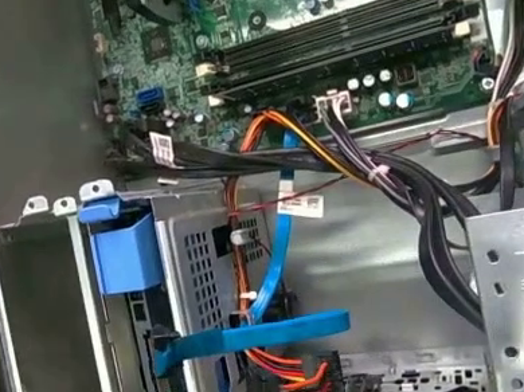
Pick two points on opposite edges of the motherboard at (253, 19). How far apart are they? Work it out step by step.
Actual size ≈ 25.5 cm
Endpoints: (93, 19), (484, 19)
Size in the image = 484 − 93 = 391 px
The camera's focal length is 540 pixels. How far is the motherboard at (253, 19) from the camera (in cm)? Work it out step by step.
Depth = focal length × actual size ÷ size in the image = 540 × 25.5 ÷ 391 = 35.2 cm
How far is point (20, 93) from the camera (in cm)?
29.6
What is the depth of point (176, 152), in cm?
29.0
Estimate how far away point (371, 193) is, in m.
0.336
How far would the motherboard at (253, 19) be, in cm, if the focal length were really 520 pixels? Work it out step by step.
Depth = focal length × actual size ÷ size in the image = 520 × 25.5 ÷ 391 = 33.9 cm
